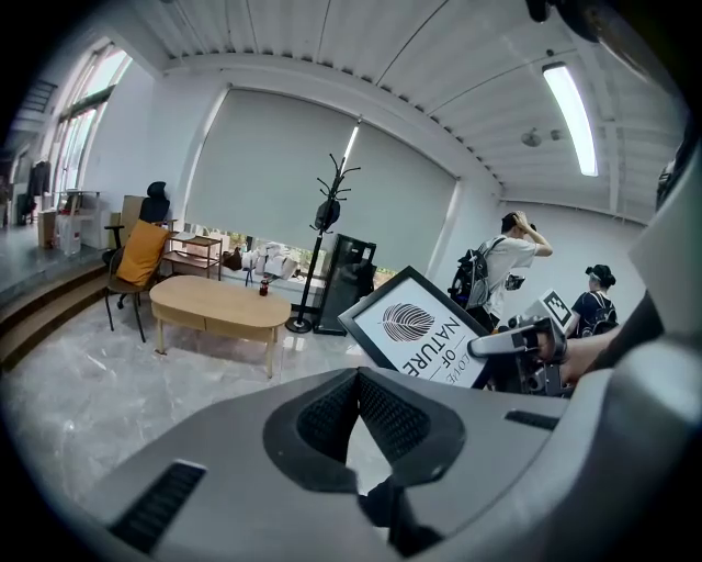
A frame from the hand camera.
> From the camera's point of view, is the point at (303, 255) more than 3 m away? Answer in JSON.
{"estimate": false}
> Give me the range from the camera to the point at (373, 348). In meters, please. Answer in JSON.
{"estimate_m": 0.22}
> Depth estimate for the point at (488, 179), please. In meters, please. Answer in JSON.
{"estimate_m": 2.02}
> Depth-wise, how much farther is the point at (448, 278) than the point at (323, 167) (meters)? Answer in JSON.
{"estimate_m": 0.74}
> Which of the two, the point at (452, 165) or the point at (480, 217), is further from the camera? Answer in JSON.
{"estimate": "point at (480, 217)"}
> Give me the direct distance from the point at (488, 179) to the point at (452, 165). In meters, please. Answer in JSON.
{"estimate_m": 0.74}
